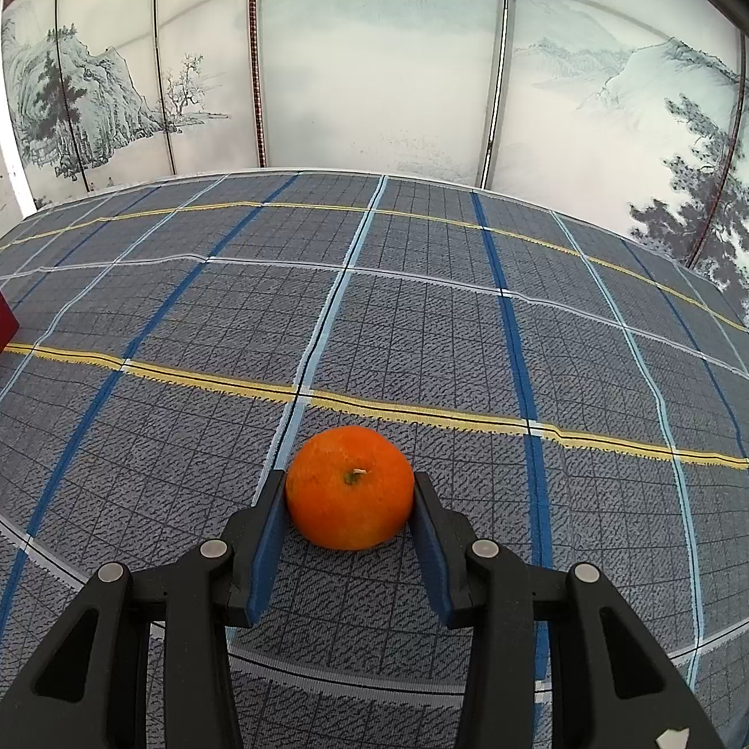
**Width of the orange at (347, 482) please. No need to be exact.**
4 centimeters

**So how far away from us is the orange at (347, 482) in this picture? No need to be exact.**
10 centimeters

